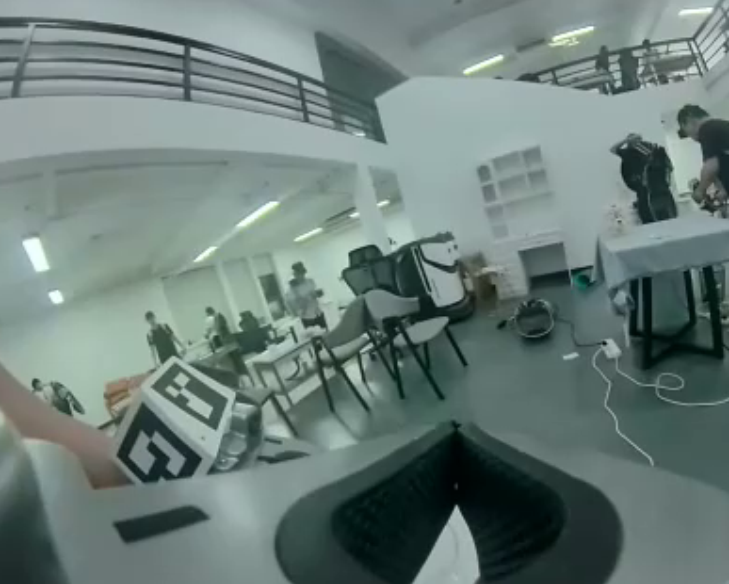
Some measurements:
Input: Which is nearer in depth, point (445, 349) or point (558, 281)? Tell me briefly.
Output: Point (445, 349) sits closer.
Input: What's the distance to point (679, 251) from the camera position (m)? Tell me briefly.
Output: Somewhere near 0.88 meters.
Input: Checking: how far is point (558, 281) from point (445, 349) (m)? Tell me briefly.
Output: About 2.56 meters.
